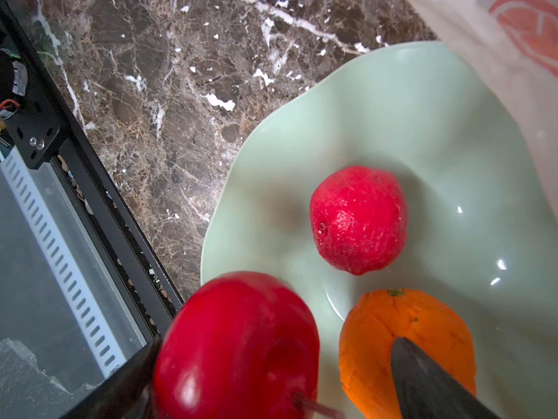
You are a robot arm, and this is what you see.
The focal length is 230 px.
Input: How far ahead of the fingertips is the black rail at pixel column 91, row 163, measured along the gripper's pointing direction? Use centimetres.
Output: 18.8
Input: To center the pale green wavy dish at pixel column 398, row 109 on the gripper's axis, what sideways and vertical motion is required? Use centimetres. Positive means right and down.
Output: [6.2, -7.9]
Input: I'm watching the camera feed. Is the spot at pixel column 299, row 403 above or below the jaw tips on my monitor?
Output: below
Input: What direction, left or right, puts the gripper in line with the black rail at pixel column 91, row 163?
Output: left
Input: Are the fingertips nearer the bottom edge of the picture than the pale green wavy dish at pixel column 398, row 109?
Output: yes
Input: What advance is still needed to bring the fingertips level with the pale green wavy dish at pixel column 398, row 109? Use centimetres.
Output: 7.1
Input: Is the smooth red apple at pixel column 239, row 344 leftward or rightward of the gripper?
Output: left
